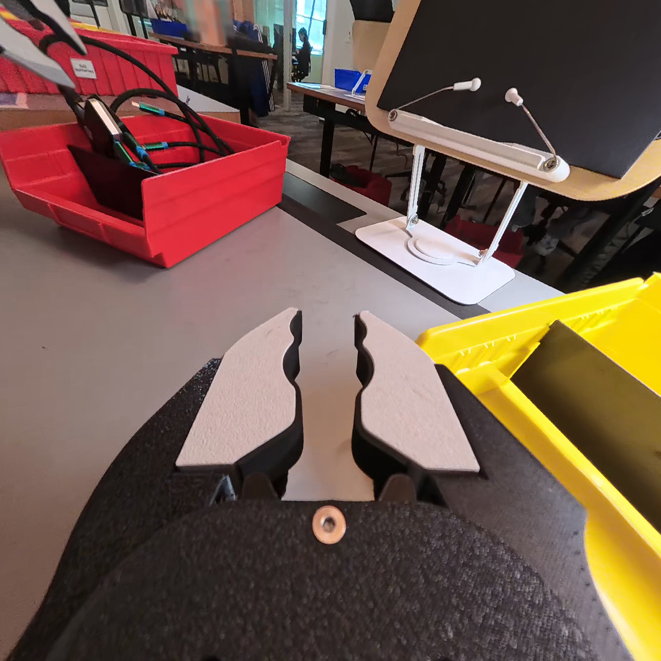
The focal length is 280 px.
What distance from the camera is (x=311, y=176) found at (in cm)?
64.1

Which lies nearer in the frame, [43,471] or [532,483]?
[532,483]

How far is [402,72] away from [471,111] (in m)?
0.112

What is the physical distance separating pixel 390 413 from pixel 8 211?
1.906ft

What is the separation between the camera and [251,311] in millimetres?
304

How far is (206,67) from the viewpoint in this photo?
3121 mm

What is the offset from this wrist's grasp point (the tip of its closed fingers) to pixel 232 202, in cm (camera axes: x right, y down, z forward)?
(-13.3, -16.8, 23.6)

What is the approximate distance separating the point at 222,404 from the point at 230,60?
4.036 m

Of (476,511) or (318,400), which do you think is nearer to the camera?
(476,511)

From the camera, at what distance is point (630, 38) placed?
230mm

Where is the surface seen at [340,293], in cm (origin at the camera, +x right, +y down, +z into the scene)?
(1.3, -4.7, 34.7)

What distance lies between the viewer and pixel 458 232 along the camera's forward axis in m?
1.557

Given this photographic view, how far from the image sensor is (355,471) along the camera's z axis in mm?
201

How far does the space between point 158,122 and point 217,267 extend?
0.954 ft

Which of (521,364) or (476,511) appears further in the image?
(521,364)

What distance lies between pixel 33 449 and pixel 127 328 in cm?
11.4

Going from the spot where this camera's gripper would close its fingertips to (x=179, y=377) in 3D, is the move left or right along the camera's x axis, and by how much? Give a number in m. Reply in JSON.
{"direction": "left", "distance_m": 0.128}

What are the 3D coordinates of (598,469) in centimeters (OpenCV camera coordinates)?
(20.8, 10.8, 21.5)

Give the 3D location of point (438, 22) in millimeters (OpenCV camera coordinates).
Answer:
(122, -350, 315)

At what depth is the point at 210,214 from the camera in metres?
0.358

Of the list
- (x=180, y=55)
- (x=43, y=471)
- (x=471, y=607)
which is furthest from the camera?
(x=180, y=55)

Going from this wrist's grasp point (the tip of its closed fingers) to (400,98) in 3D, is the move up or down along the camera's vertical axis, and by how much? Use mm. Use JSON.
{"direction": "up", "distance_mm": 284}

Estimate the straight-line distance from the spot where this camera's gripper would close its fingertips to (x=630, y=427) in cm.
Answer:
22.5

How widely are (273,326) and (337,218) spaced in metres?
0.436

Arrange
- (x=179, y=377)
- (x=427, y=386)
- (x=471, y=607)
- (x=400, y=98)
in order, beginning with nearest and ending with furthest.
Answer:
(x=471, y=607) → (x=427, y=386) → (x=179, y=377) → (x=400, y=98)

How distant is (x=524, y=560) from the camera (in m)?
0.049

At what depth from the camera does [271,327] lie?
0.111m
